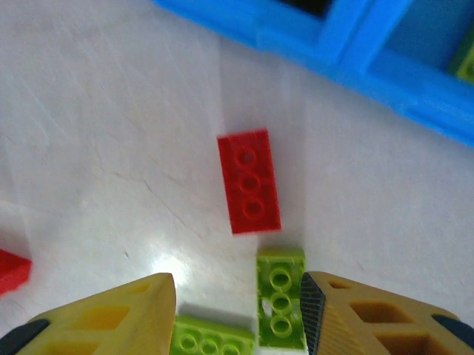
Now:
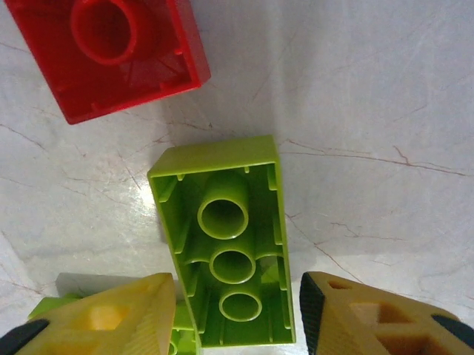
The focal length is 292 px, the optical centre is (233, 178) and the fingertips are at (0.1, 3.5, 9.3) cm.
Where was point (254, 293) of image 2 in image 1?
[288, 320]
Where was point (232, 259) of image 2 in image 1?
[280, 302]
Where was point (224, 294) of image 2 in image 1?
[274, 319]
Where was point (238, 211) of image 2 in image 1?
[286, 280]
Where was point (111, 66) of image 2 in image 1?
[252, 220]
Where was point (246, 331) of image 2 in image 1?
[282, 342]
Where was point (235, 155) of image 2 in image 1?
[288, 256]
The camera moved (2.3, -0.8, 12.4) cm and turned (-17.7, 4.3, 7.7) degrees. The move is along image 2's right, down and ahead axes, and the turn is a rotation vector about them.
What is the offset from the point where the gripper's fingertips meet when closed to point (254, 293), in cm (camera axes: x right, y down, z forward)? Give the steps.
Match in image 1: (288, 320)
Lens distortion: small
Without the rotation = (288, 320) rotated by (17.7, -4.3, -7.7) degrees = (273, 213)
Shift in y = 213 - 293 = -80 px
Pixels from centre = 213 - 178 = 35 px
Depth = (focal length * move down - pixels from centre * move ahead) / shift = (292 * (-0.8) - 35 * 12.4) / (-80) = (-233.6 - 434) / (-80) = -667.6 / (-80) = 8.3 cm
Right of the camera = (x - centre x) * depth / focal length = (254 - 233) * 8.3 / 292 = 0.6 cm
Down from the camera = (y - centre y) * depth / focal length = (293 - 178) * 8.3 / 292 = 3.3 cm
From the fingertips = (right, down, depth) - fingertips = (0.6, 3.3, 8.3) - (0.1, 3.5, 9.3) = (0.5, -0.2, -1.0) cm
Would closing now pinch that exact spot? yes
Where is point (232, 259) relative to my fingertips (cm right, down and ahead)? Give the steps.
Match in image 1: (280, 302)
Lens distortion: small
Without the rotation = (280, 302) rotated by (17.7, -4.3, -7.7) degrees = (264, 199)
Shift in y = 199 - 259 = -60 px
Pixels from centre = 199 - 178 = 21 px
Depth = (focal length * move down - pixels from centre * move ahead) / shift = (292 * (-0.8) - 21 * 12.4) / (-60) = (-233.6 - 260.4) / (-60) = -494 / (-60) = 8.2 cm
Right of the camera = (x - centre x) * depth / focal length = (232 - 233) * 8.2 / 292 = 0.0 cm
Down from the camera = (y - centre y) * depth / focal length = (259 - 178) * 8.2 / 292 = 2.3 cm
From the fingertips = (right, down, depth) - fingertips = (0.0, 2.3, 8.2) - (0.1, 3.5, 9.3) = (-0.1, -1.2, -1.1) cm
Would closing now pinch that exact spot? maybe
